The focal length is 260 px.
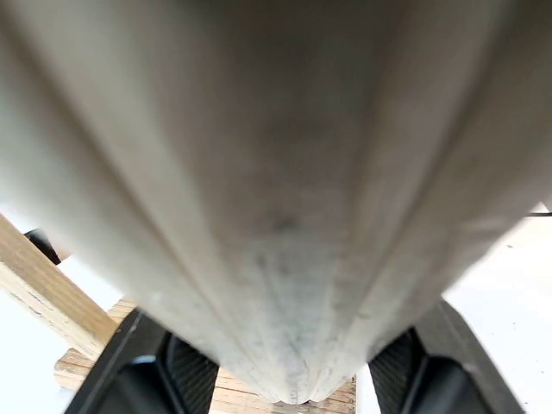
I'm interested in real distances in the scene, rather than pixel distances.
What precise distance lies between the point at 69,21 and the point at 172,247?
3.5cm

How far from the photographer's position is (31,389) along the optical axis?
0.198 metres

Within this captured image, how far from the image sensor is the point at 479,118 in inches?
1.46

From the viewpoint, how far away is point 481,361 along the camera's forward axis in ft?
0.166

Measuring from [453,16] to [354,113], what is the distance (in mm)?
15

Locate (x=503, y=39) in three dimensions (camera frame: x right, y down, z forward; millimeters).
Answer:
(28, -23, 32)

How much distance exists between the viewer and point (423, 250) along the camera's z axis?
4.9 cm

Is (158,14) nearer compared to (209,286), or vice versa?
(158,14)

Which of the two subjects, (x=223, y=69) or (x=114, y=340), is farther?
(x=114, y=340)

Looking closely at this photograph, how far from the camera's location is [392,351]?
63mm

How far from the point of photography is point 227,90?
0.035 metres

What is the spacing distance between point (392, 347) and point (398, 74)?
58 millimetres

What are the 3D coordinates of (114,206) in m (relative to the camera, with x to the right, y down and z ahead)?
(-0.029, -0.003, 0.045)

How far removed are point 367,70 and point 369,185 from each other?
16mm

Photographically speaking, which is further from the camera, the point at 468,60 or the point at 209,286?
the point at 209,286

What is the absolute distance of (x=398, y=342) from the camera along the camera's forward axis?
0.061 meters

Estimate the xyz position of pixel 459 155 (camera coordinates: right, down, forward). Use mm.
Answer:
(26, -10, 40)

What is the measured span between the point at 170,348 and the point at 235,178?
0.040 m

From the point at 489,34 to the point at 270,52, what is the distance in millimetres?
27

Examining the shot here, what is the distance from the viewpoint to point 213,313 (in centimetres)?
5.9

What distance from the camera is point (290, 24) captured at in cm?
3.1
